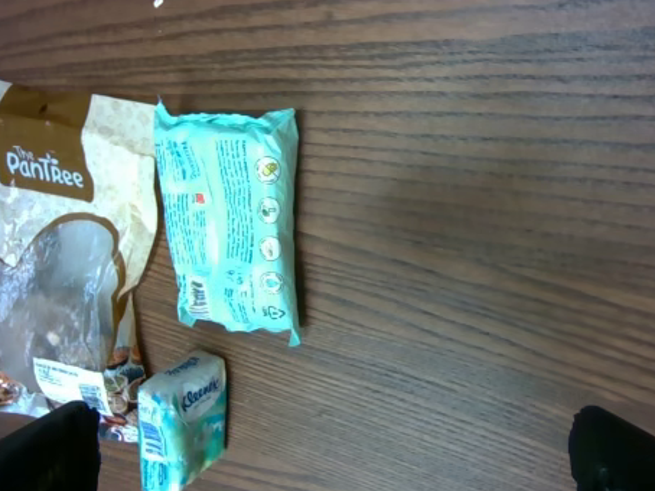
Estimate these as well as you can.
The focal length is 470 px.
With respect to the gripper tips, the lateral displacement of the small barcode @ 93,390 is 0.161 meters to the left.
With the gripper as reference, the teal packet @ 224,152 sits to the left.
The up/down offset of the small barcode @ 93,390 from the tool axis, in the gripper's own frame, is 0.128 meters down.
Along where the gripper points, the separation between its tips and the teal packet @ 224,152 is 0.154 meters.
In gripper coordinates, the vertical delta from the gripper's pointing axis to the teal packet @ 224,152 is 0.023 meters up.
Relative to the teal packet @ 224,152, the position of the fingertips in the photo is lower.
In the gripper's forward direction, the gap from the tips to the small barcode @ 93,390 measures 0.159 meters.
